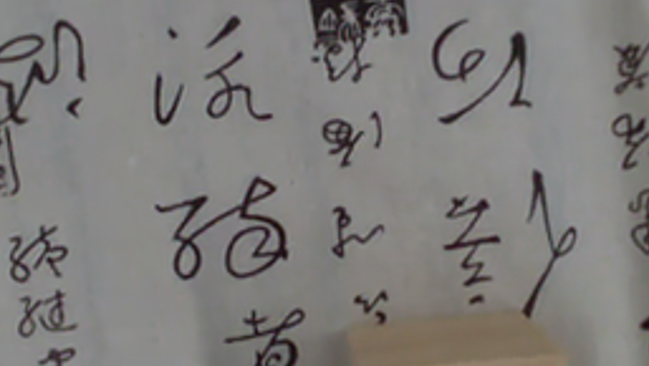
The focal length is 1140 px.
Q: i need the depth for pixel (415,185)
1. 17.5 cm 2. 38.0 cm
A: 2.
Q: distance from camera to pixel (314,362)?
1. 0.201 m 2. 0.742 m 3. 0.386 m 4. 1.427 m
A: 3.
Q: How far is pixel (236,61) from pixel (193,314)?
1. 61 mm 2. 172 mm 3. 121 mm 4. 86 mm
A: 4.
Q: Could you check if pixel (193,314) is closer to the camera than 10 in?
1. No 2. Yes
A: 1.
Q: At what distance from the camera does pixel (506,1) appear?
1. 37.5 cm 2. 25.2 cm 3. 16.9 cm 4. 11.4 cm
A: 1.
